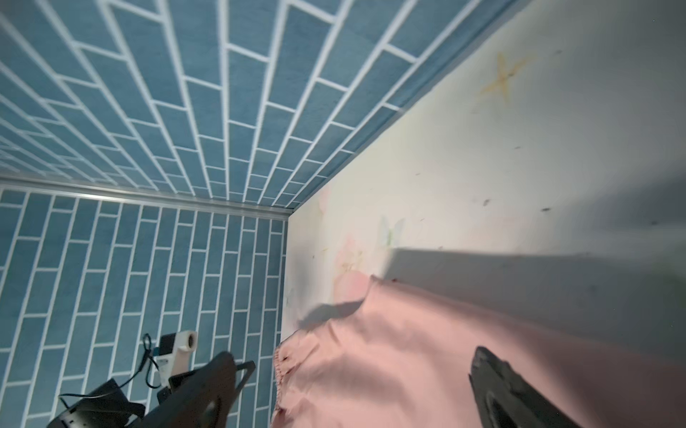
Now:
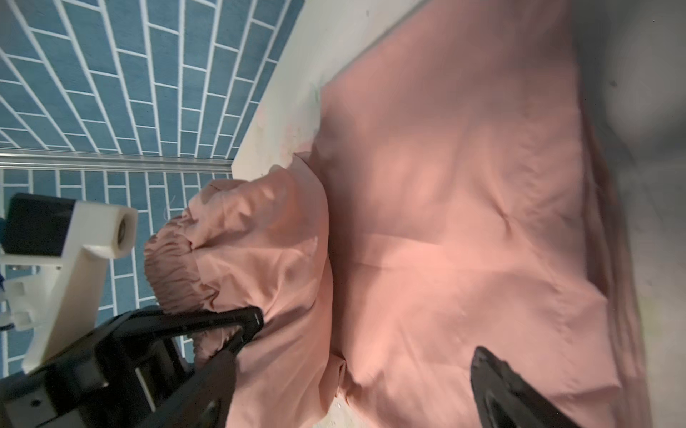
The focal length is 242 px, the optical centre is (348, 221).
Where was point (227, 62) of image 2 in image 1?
[300, 149]
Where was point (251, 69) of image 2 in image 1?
[323, 155]
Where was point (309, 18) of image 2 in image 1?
[399, 142]
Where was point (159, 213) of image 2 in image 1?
[215, 254]
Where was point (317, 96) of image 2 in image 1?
[391, 238]
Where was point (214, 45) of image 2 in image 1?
[289, 137]
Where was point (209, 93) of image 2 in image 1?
[278, 167]
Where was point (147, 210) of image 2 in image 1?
[205, 250]
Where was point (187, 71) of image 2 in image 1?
[259, 152]
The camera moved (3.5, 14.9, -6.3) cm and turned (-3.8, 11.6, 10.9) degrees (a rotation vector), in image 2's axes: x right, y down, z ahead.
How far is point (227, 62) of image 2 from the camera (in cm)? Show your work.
Same point in image 1: (300, 149)
Lens distortion: small, but non-square pixels can throw off triangulation
Depth by eye ~ 41.4 cm
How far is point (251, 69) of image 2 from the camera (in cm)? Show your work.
Same point in image 1: (323, 155)
Lens distortion: small, but non-square pixels can throw off triangulation
Depth by eye ~ 43.8 cm
